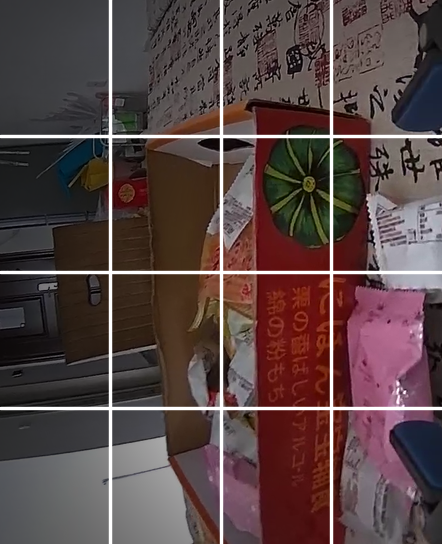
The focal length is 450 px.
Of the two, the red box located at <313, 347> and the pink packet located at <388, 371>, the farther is the red box.
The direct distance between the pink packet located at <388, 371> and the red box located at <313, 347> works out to 2.4 in.
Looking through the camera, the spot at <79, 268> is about 49.1 in away.
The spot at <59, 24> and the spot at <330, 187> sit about 53.9 in from each other.
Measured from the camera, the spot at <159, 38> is 25.3 in away.
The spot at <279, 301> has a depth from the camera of 8.3 in.
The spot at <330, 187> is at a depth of 8.4 in.
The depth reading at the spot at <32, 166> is 112.1 in.
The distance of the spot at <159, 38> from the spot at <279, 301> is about 23.4 in.
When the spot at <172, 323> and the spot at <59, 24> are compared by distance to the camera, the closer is the spot at <172, 323>.
